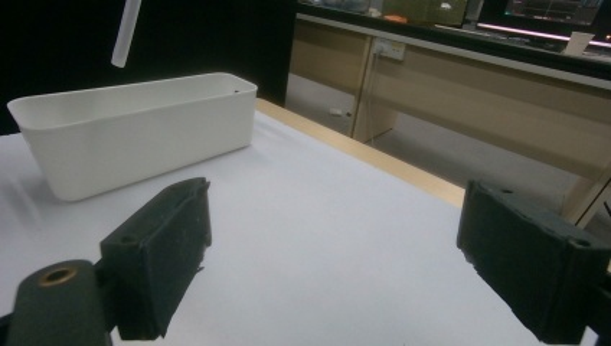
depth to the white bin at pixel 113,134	13.2 inches.
